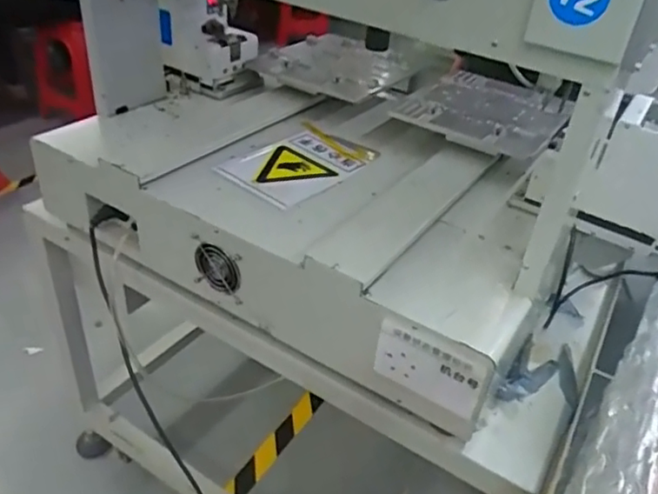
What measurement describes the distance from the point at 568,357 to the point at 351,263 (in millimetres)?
364

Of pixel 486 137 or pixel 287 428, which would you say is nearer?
pixel 486 137

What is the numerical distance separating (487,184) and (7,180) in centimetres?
217.5

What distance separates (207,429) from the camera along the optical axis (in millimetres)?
1426

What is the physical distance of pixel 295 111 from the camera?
101.3 centimetres

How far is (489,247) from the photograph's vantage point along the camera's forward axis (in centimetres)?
73.0

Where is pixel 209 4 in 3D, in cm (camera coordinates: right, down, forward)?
(-21.9, -44.3, 107.4)

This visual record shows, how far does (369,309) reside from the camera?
2.060 ft

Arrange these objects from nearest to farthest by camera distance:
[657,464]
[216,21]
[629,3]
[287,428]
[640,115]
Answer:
[657,464], [629,3], [640,115], [216,21], [287,428]

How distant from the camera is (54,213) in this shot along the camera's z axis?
0.95m

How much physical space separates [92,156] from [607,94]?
669 millimetres

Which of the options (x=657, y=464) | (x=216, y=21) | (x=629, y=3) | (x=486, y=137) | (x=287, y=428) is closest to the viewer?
(x=657, y=464)

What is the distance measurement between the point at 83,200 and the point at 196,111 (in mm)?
267

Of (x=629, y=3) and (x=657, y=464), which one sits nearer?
(x=657, y=464)

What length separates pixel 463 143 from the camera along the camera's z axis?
0.91 m

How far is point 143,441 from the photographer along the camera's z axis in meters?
1.22

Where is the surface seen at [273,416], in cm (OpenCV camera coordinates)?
(-14.0, 42.6, 147.2)

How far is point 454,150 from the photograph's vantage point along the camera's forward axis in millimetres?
912

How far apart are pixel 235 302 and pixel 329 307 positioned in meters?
0.15

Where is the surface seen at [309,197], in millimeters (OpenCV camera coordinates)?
(-26, -68, 808)

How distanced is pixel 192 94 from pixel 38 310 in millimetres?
953

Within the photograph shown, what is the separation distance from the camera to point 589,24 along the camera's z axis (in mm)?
479

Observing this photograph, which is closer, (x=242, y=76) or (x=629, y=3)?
(x=629, y=3)
